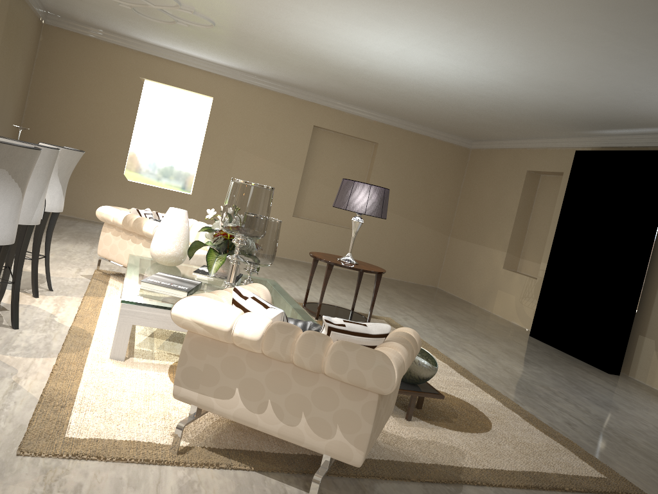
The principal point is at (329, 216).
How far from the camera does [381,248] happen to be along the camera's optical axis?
8.62m

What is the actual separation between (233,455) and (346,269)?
21.1ft

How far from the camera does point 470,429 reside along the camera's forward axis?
2.93 m

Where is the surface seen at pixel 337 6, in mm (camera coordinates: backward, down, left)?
(-4133, -1526, -58)

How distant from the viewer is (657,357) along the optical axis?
204 inches

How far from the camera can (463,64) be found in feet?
15.9

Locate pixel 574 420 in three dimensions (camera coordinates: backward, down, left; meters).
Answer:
(-3.57, 1.28, -1.54)

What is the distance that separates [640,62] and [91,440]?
12.7ft

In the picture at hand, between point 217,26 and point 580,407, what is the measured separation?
4.53 meters

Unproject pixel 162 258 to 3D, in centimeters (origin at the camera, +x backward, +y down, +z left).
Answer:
(-376, 28, 110)

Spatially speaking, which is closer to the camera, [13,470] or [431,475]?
[13,470]

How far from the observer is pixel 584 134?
6.48 m

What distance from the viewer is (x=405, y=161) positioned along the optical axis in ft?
28.2

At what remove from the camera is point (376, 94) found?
23.1 feet

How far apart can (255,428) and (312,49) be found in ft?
14.1

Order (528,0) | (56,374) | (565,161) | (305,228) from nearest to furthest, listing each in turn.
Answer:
(56,374), (528,0), (565,161), (305,228)

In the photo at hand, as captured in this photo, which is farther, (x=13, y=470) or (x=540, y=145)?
(x=540, y=145)

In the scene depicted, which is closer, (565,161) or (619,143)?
(619,143)

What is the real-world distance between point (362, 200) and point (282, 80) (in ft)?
11.6

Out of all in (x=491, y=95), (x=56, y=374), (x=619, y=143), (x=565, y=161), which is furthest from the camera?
(x=565, y=161)

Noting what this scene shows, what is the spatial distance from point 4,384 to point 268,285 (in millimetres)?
3390

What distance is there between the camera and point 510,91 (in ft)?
17.6

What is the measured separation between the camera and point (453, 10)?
3.68 m
